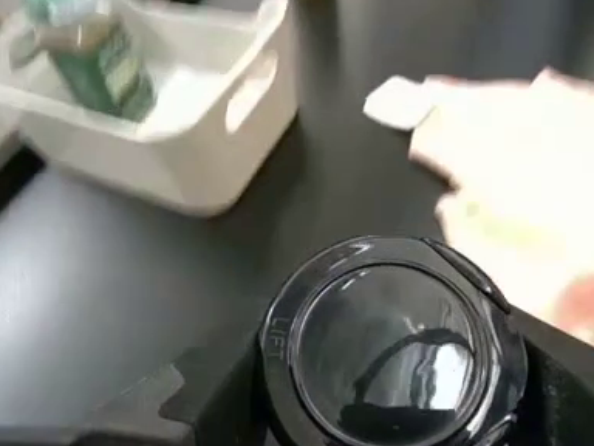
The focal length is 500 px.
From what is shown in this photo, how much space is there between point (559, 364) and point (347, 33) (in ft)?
1.315

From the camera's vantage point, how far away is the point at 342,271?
8.8 centimetres

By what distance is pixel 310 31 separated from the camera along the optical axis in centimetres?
43.9

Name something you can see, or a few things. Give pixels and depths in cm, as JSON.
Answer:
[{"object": "dark black lid", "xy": [396, 361], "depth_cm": 7.9}]

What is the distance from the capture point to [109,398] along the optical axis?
27.6 cm

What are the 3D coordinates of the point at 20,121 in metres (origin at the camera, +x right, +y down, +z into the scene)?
(-0.179, -0.066, 0.340)

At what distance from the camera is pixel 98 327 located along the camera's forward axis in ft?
0.999

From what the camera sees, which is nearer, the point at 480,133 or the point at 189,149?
the point at 189,149

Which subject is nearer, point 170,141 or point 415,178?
point 170,141

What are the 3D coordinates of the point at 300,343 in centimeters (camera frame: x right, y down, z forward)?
(0.1, 2.0, 8.3)

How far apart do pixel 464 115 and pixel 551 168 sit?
74 mm

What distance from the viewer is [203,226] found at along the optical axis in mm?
333

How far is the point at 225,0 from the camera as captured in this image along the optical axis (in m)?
0.498

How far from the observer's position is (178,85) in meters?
0.421

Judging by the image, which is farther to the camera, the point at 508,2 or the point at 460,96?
the point at 508,2

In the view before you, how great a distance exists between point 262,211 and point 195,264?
0.054 m

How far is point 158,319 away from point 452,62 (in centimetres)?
28.2

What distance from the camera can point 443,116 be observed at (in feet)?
1.115
